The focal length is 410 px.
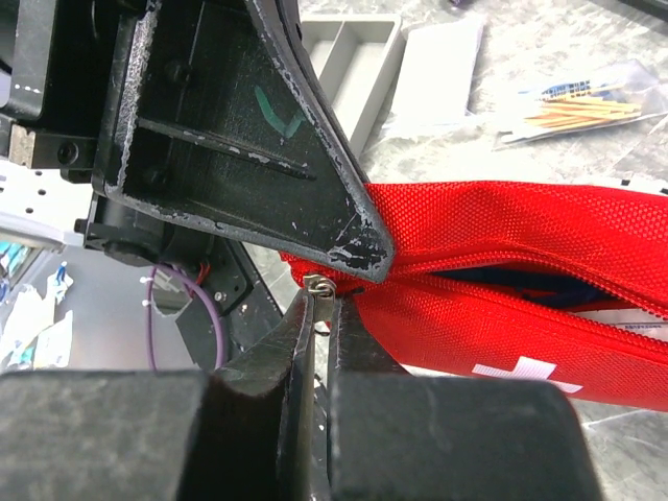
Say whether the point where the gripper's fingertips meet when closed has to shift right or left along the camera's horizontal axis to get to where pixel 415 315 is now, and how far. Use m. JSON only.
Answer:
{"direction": "right", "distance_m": 0.030}

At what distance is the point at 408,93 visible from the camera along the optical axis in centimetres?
38.2

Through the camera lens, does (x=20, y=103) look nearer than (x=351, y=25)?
Yes

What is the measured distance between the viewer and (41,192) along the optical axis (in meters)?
0.35

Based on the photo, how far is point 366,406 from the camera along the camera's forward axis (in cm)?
3.2

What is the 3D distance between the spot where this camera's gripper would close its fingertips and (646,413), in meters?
0.24

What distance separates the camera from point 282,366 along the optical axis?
7.9cm

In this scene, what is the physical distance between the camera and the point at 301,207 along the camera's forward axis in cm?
12.1

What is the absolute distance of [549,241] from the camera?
0.354 feet

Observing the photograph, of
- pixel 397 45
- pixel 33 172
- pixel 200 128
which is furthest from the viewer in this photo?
pixel 397 45

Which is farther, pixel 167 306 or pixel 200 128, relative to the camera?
pixel 167 306

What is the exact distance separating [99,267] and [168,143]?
1.907ft

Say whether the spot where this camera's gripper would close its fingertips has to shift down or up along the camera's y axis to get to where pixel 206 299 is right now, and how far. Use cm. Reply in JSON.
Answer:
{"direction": "down", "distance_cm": 3.8}

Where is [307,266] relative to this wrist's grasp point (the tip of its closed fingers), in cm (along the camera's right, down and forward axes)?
(-0.6, -1.3, -1.7)

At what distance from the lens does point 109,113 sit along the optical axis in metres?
0.11

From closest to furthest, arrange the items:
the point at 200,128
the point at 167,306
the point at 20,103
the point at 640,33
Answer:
the point at 20,103 < the point at 200,128 < the point at 640,33 < the point at 167,306

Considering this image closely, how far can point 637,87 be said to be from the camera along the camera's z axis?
30.4 cm

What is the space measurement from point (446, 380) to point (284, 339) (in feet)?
0.22

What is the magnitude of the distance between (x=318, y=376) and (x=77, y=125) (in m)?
0.10

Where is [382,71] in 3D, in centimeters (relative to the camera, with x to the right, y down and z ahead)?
(3.9, -17.1, 39.7)

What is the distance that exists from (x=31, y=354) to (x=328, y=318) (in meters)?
0.73

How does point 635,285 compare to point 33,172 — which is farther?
point 33,172

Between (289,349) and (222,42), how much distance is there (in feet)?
0.28

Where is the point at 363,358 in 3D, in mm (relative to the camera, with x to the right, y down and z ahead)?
(4, 22, 84)

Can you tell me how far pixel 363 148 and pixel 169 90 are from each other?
0.32 meters

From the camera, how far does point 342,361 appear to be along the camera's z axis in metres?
0.08

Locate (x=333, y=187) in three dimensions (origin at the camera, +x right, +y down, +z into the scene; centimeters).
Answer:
(-0.2, -1.7, 11.8)
